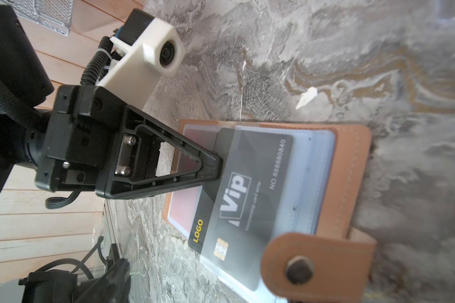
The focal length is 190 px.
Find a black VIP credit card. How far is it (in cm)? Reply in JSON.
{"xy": [233, 223], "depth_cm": 12.3}
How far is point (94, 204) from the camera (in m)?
0.582
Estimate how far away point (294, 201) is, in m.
0.096
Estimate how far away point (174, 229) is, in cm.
21.1
